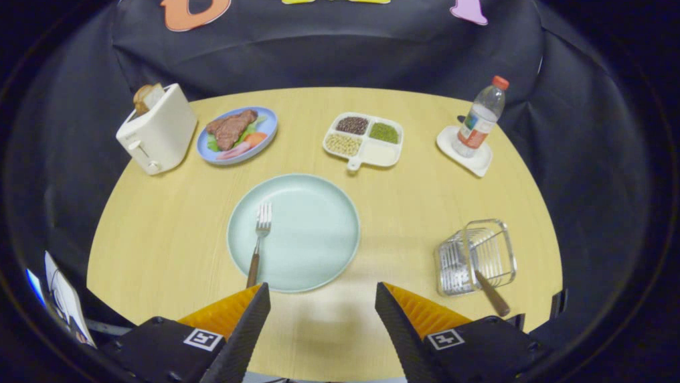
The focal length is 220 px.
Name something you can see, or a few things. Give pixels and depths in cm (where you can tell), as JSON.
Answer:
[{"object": "holder", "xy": [476, 258]}, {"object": "plate", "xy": [310, 230], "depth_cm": 32.8}, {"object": "fork", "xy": [258, 243], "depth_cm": 29.2}, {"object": "bench", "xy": [162, 236], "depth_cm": 30.1}]

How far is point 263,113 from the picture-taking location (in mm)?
498

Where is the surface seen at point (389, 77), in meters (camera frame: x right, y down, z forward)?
(0.196, -0.501, 0.701)

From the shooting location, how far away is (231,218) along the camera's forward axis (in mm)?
309

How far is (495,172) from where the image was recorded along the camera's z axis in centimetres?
41.7

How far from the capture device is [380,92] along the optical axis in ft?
2.063

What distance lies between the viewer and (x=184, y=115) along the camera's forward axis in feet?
1.316

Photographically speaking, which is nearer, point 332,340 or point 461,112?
point 332,340

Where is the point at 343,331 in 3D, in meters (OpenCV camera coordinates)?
(0.007, 0.220, 0.235)

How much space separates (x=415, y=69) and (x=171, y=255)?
974 mm

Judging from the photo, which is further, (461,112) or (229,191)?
(461,112)

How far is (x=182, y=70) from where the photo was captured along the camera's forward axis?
20.68 inches

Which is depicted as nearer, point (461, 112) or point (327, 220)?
point (327, 220)

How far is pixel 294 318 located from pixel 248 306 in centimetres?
19.6

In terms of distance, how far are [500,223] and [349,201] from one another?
234 mm

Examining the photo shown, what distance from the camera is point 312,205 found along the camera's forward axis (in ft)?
1.167

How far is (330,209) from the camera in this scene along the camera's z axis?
35.1 centimetres

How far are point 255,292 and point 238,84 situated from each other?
85.4 centimetres
